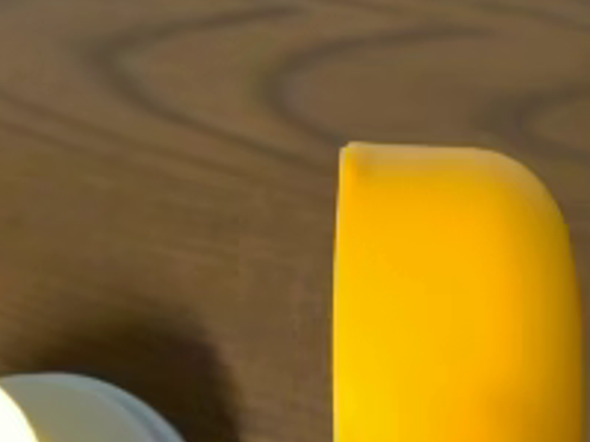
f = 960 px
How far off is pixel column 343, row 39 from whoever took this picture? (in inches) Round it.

Approx. 17 inches.

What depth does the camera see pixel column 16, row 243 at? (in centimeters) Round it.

Approx. 44 centimeters.

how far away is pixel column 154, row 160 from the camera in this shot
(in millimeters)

Approx. 440 millimeters.

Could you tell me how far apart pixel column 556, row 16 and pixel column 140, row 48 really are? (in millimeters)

Approx. 193 millimeters.

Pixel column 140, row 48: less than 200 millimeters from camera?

No.

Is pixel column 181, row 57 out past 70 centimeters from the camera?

No.

